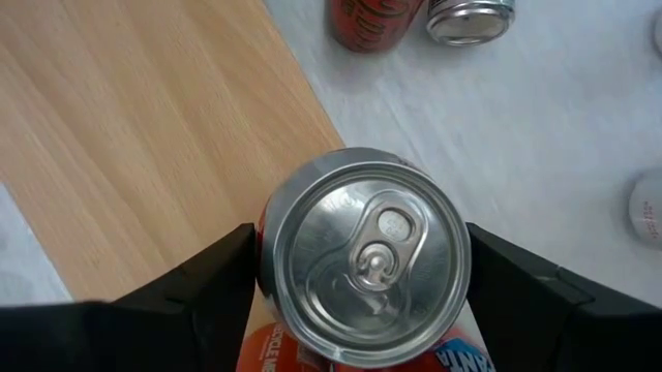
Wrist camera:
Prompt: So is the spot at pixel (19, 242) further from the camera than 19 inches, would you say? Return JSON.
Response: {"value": false}

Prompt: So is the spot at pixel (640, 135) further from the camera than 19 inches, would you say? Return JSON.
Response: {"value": false}

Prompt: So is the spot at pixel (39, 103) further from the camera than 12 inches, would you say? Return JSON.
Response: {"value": false}

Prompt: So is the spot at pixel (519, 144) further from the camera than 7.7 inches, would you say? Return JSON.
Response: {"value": true}

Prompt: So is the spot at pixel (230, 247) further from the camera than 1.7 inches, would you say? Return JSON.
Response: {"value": true}

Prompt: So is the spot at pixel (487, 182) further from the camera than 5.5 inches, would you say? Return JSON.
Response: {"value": true}

